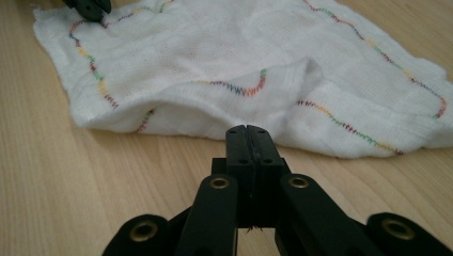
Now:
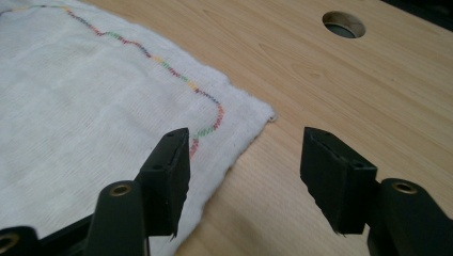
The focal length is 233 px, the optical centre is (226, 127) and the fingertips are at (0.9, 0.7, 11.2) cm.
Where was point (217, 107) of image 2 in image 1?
[439, 99]
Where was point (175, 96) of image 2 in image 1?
[393, 81]
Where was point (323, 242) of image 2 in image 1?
out of view
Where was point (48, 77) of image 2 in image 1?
[279, 38]
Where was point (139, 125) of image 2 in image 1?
[364, 98]
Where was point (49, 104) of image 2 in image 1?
[284, 61]
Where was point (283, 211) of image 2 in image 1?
out of view
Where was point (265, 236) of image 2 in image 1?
out of view
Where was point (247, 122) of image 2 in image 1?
out of view
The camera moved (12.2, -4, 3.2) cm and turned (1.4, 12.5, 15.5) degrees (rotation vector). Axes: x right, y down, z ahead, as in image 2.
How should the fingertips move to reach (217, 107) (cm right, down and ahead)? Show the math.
In image 1: (439, 99)
Lens distortion: small
With the camera's turn undone = (439, 99) rotated by (-1.4, -12.5, -15.5) degrees = (348, 67)
Parallax in x = 348 - 217 = 131 px
Pixels from centre = 348 - 226 = 122 px
Depth = (focal length * move right - pixels from centre * move ahead) / parallax = (233 * 12.2 - 122 * 3.2) / 131 = (2842.6 - 390.4) / 131 = 2452.2 / 131 = 18.7 cm
Right of the camera = (x - centre x) * depth / focal length = (217 - 226) * 18.7 / 233 = -0.7 cm
Down from the camera = (y - centre y) * depth / focal length = (107 - 127) * 18.7 / 233 = -1.6 cm
From the fingertips = (right, down, depth) - fingertips = (-0.7, -1.6, 18.7) - (0.9, 0.7, 11.2) = (-1.6, -2.3, 7.5) cm
Between the fingers? no
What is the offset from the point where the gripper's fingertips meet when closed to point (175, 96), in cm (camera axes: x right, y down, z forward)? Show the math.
In image 1: (393, 81)
Lens distortion: small
With the camera's turn undone = (393, 81) rotated by (-1.4, -12.5, -15.5) degrees = (311, 60)
Parallax in x = 311 - 175 = 136 px
Pixels from centre = 311 - 226 = 85 px
Depth = (focal length * move right - pixels from centre * move ahead) / parallax = (233 * 12.2 - 85 * 3.2) / 136 = (2842.6 - 272) / 136 = 2570.6 / 136 = 18.9 cm
Right of the camera = (x - centre x) * depth / focal length = (175 - 226) * 18.9 / 233 = -4.1 cm
Down from the camera = (y - centre y) * depth / focal length = (96 - 127) * 18.9 / 233 = -2.5 cm
From the fingertips = (right, down, depth) - fingertips = (-4.1, -2.5, 18.9) - (0.9, 0.7, 11.2) = (-5.0, -3.2, 7.7) cm
Between the fingers? no
